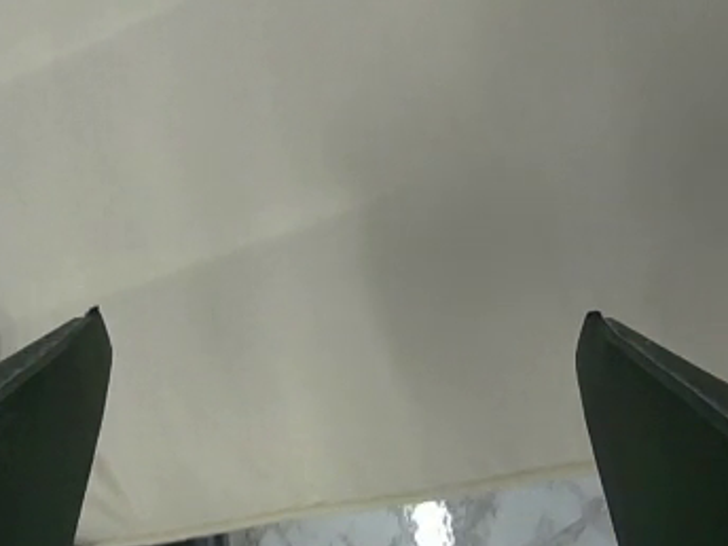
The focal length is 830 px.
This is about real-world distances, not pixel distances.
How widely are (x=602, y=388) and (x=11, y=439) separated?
9.1 cm

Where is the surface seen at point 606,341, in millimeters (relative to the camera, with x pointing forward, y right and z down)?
(138, 40, 11)

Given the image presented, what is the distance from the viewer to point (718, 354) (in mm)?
233

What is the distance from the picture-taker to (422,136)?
239mm

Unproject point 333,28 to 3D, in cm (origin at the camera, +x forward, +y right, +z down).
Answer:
(24.0, -0.9, -7.2)

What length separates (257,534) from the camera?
32.0 cm

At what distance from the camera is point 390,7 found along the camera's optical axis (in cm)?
23.5

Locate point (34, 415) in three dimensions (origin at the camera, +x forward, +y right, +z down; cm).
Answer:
(11.5, -4.6, 2.0)

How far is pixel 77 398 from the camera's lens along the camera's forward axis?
133 mm

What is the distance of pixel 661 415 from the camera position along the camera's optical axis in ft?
0.37

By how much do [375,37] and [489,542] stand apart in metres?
0.17

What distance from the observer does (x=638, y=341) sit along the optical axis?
0.424ft

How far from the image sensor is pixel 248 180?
25.3cm

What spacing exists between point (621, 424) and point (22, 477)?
8.8 cm

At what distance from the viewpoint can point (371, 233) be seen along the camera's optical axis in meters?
0.25

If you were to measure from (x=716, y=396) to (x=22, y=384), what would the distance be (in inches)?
3.56
